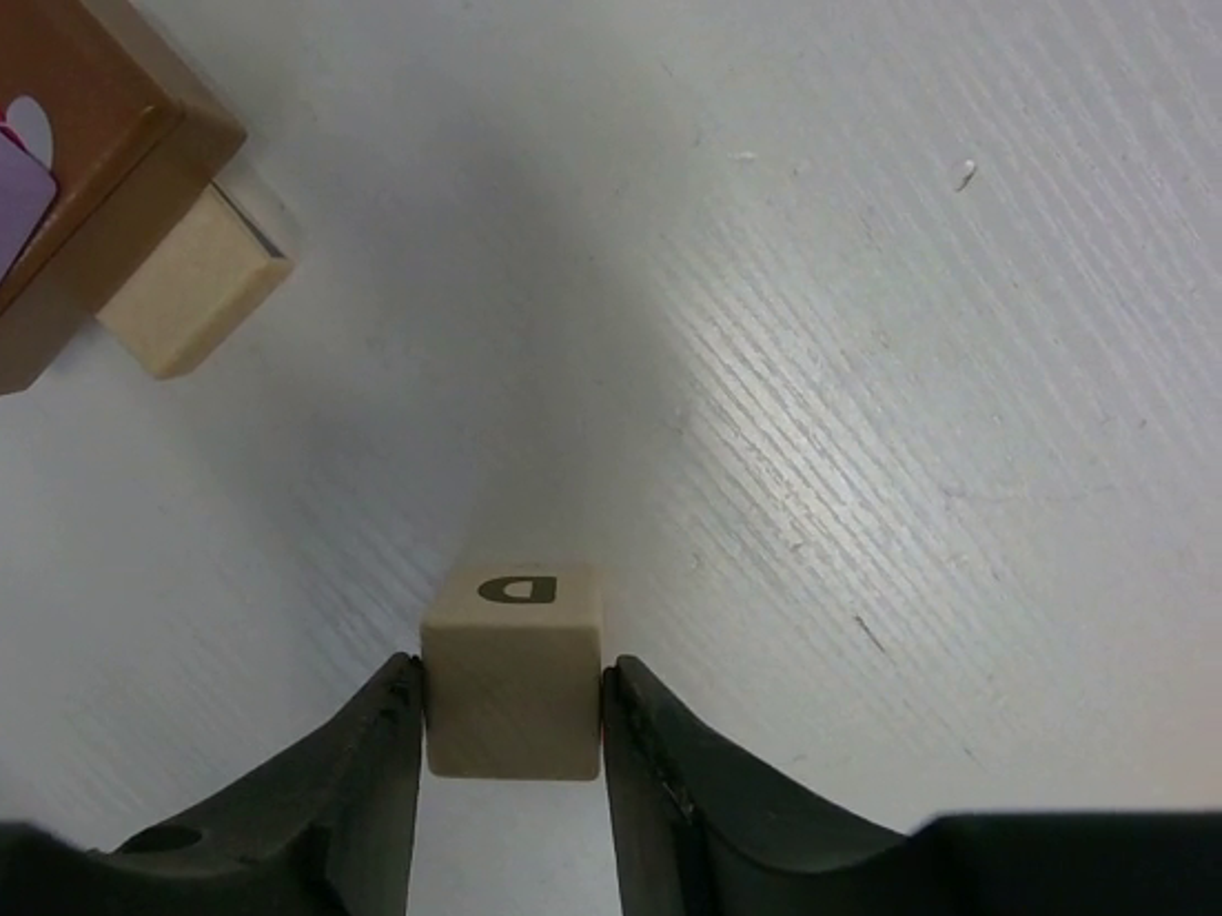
1. If the robot shifts sideways to the camera's right, does it go toward or away from the brown cube seen at 145,138?
away from
2. In a horizontally flipped copy of this image, which side of the tan cube seen at 508,630 would the tan block seen at 214,271 be on, left or right?
right
3. If a flashlight at the tan cube seen at 508,630 were aimed straight at the tan block seen at 214,271, which way across the photo would its beam point, right or left?
left
4. If objects were handed over in order from the top of the image to the bottom, which of the tan block seen at 214,271 or the tan cube seen at 508,630 would be handed over last?
the tan cube
